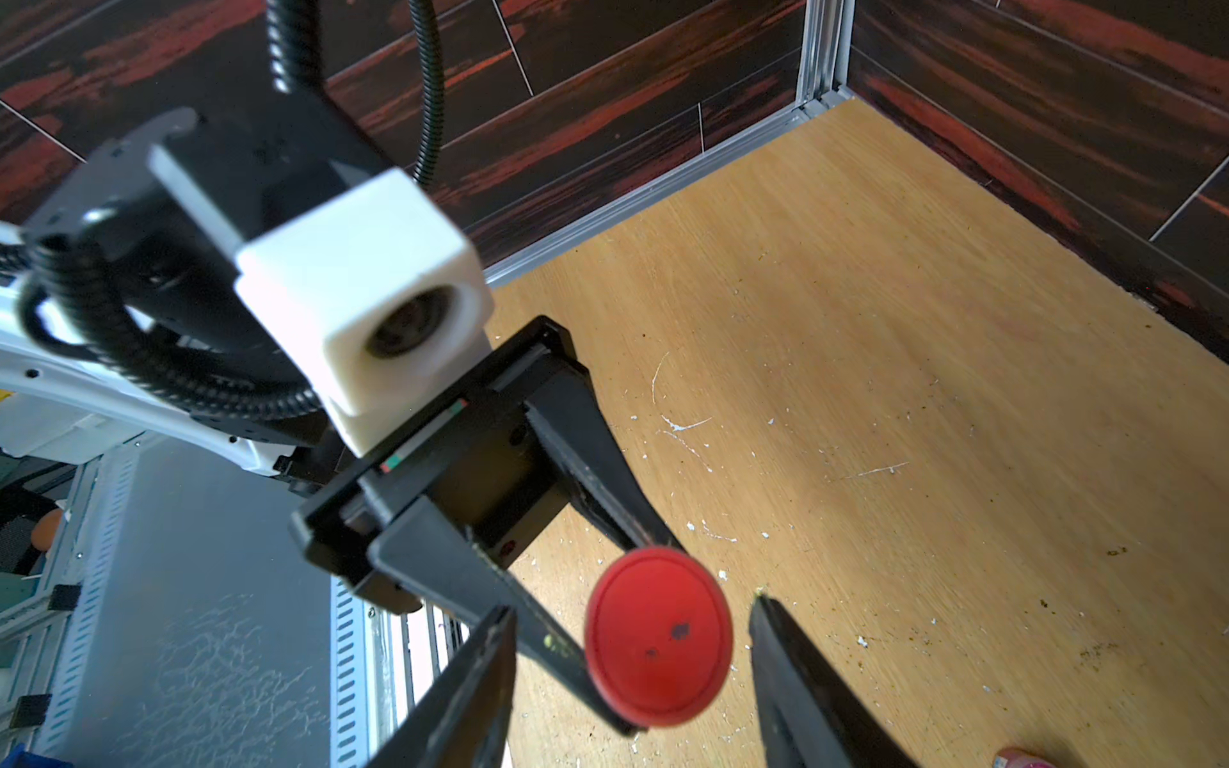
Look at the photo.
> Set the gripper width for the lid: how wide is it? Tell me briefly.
Somewhere near 33 millimeters.
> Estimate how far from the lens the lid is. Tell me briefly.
Estimated at 94 millimeters.
